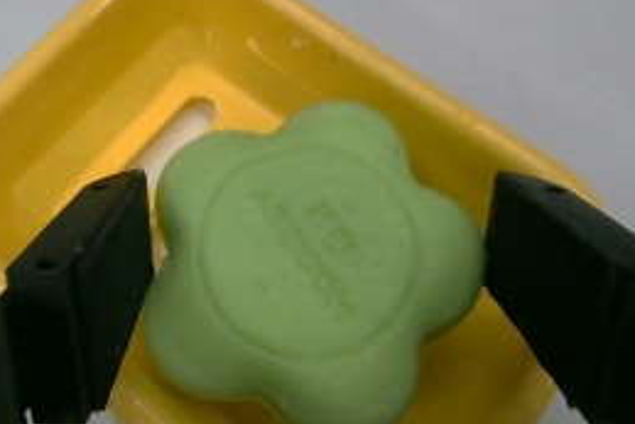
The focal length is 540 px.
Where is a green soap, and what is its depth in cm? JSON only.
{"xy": [310, 263], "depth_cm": 9.3}
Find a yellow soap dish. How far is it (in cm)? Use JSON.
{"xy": [57, 104], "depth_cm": 13.0}
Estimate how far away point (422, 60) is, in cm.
15.8
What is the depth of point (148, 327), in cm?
9.3
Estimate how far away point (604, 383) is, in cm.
7.0
